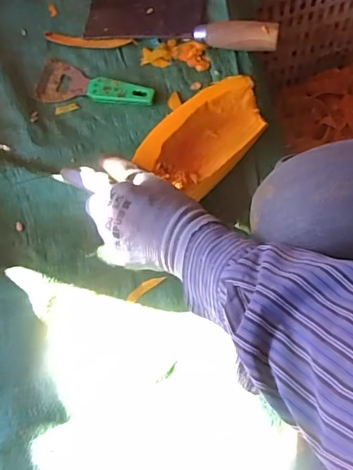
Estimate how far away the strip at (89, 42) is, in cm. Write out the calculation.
Opposite edges: (44, 35), (133, 42)
Physical size ≈ 11.2 cm
Size in the image = √((133 − 44)² + (42 − 35)²) = 89 px
Focal length ≈ 460 px
Distance from the camera = focal length × physical size ÷ size in the image = 460 × 11.2 ÷ 89 = 57.9 cm
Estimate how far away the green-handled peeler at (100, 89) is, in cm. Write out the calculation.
Opposite edges: (36, 88), (155, 91)
Physical size ≈ 14.3 cm
Size in the image = √((155 − 36)² + (91 − 88)²) = 119 px
Distance from the camera = focal length × physical size ÷ size in the image = 460 × 14.3 ÷ 119 = 55.3 cm
